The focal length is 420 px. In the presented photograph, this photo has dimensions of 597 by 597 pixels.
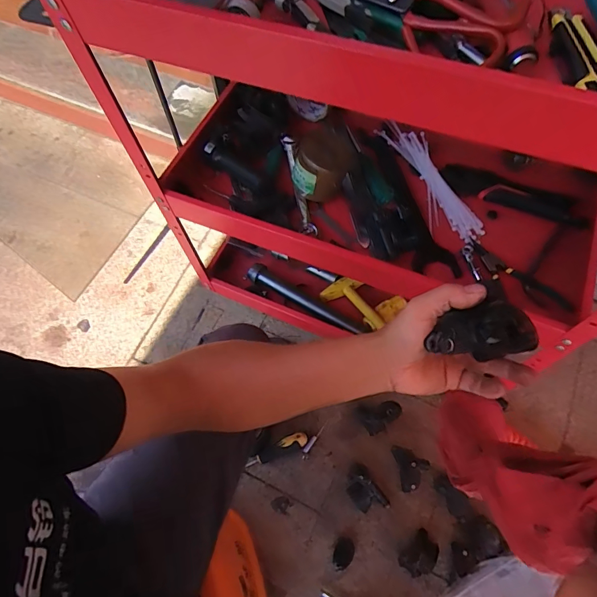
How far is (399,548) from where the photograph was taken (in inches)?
30.46

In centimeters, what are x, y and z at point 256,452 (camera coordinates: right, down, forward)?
(-8.5, 31.1, 84.6)

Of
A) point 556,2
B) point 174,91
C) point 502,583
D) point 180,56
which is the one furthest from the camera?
point 174,91

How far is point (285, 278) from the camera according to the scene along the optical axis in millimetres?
936

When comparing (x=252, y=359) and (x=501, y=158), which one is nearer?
(x=252, y=359)

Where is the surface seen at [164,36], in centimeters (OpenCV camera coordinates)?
(-12.4, -24.2, 38.6)

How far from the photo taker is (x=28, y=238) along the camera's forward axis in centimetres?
110.5

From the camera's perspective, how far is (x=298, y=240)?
0.61 m

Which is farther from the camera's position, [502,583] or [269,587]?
[269,587]

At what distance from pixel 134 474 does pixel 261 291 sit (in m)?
0.49

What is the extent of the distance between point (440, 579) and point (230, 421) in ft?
2.01

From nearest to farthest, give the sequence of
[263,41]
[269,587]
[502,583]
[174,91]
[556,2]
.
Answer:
[263,41]
[556,2]
[502,583]
[269,587]
[174,91]

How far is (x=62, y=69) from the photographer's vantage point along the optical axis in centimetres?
115.9

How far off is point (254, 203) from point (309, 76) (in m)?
0.33

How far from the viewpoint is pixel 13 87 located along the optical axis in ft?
4.06

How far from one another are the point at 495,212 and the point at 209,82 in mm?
865

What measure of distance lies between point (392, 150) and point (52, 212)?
36.14 inches

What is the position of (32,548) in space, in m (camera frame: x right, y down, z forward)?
(-0.153, 0.143, 0.240)

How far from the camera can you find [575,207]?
0.64 m

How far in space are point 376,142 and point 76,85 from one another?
92.4cm

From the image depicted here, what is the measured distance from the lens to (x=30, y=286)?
3.334 ft

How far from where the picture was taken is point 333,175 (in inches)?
26.23

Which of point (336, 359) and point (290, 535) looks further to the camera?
point (290, 535)
